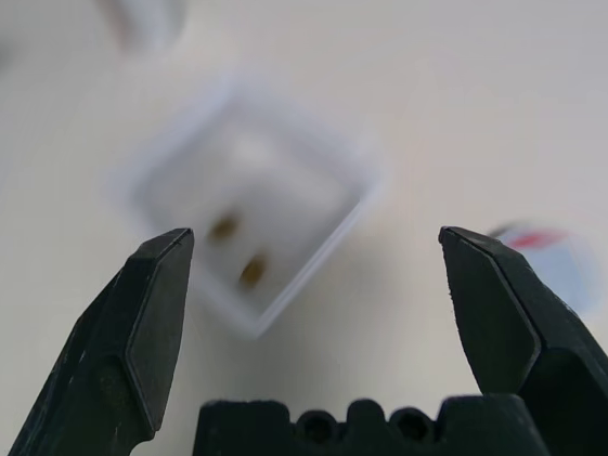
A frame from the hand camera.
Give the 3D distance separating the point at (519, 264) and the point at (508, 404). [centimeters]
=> around 4.2 cm
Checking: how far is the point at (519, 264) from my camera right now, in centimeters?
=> around 9.6 cm
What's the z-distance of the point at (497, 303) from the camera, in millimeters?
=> around 92 mm
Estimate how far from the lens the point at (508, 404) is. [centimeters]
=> around 6.3 cm
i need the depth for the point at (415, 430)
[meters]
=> around 0.064 m
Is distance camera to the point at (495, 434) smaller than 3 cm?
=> nope
